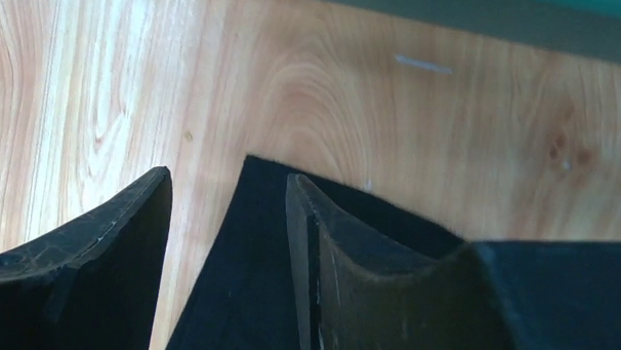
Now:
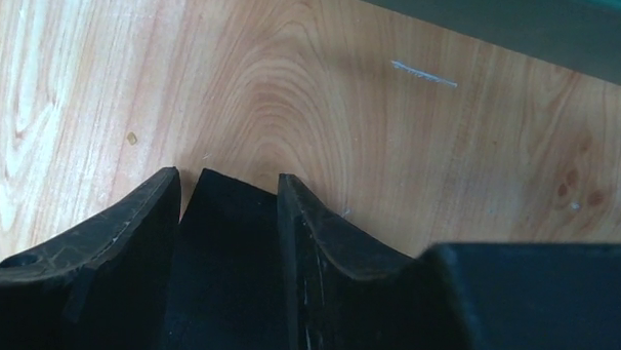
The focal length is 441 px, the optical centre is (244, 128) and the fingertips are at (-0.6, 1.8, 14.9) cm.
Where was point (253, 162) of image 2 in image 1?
[287, 148]
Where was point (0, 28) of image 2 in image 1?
[80, 57]
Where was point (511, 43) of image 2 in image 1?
[492, 32]
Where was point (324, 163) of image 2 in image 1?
[346, 145]
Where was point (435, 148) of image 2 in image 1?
[438, 125]
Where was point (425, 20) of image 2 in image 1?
[419, 20]
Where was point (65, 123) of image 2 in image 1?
[134, 128]
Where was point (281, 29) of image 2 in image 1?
[301, 38]
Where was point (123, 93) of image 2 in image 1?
[179, 101]
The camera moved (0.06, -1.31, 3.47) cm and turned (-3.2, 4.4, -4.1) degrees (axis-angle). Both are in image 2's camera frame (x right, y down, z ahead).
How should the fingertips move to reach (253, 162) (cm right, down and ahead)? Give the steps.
In image 1: (287, 148)
Lens distortion: small
Corrected for the turn = (287, 148) rotated by (3.2, -4.4, 4.1) degrees = (252, 125)
Parallax in y = 125 − 162 = -37 px
Pixels from centre = 125 − 128 = -3 px
Depth = (focal length × move down − pixels from centre × move ahead) / parallax = (441 × (-1.31) − (-3) × 3.47) / (-37) = (-577.71 − (-10.41)) / (-37) = -567.3 / (-37) = 15.3 cm
Right of the camera = (x − centre x) × depth / focal length = (253 − 244) × 15.3 / 441 = 0.3 cm
Down from the camera = (y − centre y) × depth / focal length = (162 − 128) × 15.3 / 441 = 1.2 cm
From the fingertips = (right, down, depth) − fingertips = (0.3, 1.2, 15.3) − (-0.6, 1.8, 14.9) = (0.9, -0.6, 0.4) cm
Between the fingers? maybe
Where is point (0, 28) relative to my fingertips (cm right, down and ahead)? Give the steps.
In image 1: (80, 57)
Lens distortion: small
Corrected for the turn = (80, 57) rotated by (3.2, -4.4, 4.1) degrees = (45, 15)
Parallax in x = 45 − 0 = 45 px
Pixels from centre = 45 − 244 = -199 px
Depth = (focal length × move right − pixels from centre × move ahead) / parallax = (441 × 0.06 − (-199) × 3.47) / 45 = (26.46 − (-690.53)) / 45 = 716.99 / 45 = 15.9 cm
Right of the camera = (x − centre x) × depth / focal length = (0 − 244) × 15.9 / 441 = -8.8 cm
Down from the camera = (y − centre y) × depth / focal length = (28 − 128) × 15.9 / 441 = -3.6 cm
From the fingertips = (right, down, depth) − fingertips = (-8.8, -3.6, 15.9) − (-0.6, 1.8, 14.9) = (-8.2, -5.4, 1.0) cm
Between the fingers? no
